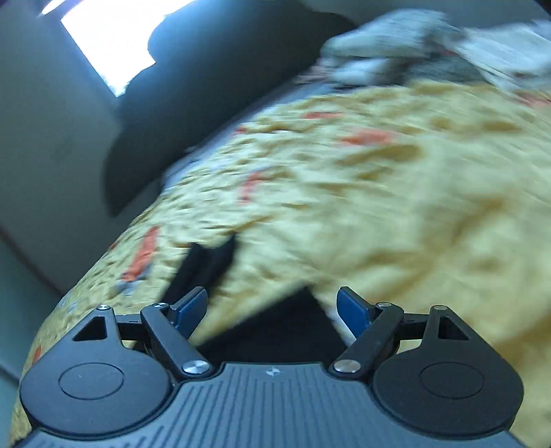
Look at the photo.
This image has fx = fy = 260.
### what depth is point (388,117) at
Maybe 35.1cm.

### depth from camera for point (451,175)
Around 18.7cm.

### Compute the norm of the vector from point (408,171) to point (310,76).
About 102.4cm apart.

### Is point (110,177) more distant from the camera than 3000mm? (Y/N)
N

